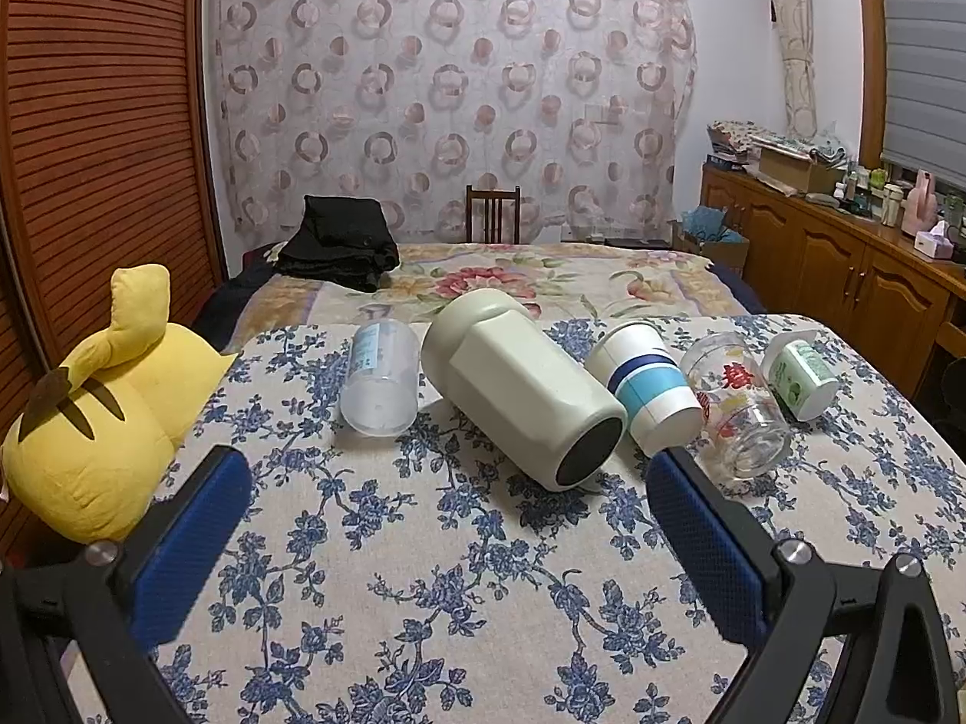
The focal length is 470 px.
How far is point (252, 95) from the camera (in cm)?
186.6
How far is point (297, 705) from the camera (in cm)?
15.2
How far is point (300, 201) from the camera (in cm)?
210.3
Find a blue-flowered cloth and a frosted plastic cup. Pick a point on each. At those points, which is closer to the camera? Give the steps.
Blue-flowered cloth: pixel (455, 611), depth ≈ 20.6 cm
Frosted plastic cup: pixel (378, 379), depth ≈ 31.4 cm
Depths: 20.6 < 31.4
Closer: blue-flowered cloth
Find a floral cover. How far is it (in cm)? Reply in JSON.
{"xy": [493, 274], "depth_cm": 133.8}
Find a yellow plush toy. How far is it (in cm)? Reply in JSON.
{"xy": [102, 419], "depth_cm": 46.5}
